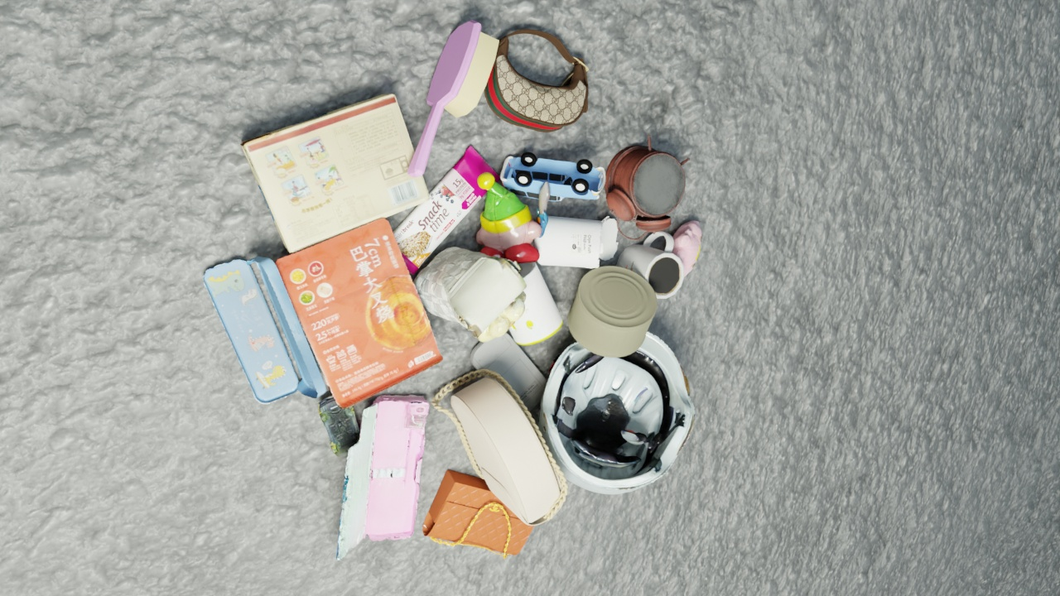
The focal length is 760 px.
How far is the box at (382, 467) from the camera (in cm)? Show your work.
Edge pixels: (423, 396), (337, 558)
Physical size: about 27.6 cm
Size in the image = sqrt((423 - 337)^2 + (558 - 396)^2) = 183 px
Depth = focal length * physical size / size in the image = 760 * 27.6 / 183 = 114.6 cm
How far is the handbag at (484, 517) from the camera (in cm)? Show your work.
Edge pixels: (434, 498), (527, 540)
Physical size: about 16.6 cm
Size in the image = sqrt((527 - 434)^2 + (540 - 498)^2) = 102 px
Depth = focal length * physical size / size in the image = 760 * 16.6 / 102 = 123.7 cm
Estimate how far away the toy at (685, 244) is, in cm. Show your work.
Edge pixels: (686, 221), (685, 274)
Physical size: about 8.9 cm
Size in the image = sqrt((686 - 685)^2 + (274 - 221)^2) = 53 px
Depth = focal length * physical size / size in the image = 760 * 8.9 / 53 = 127.6 cm
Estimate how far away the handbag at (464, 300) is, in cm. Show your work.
Edge pixels: (427, 264), (520, 315)
Physical size: about 15.2 cm
Size in the image = sqrt((520 - 427)^2 + (315 - 264)^2) = 106 px
Depth = focal length * physical size / size in the image = 760 * 15.2 / 106 = 109.0 cm
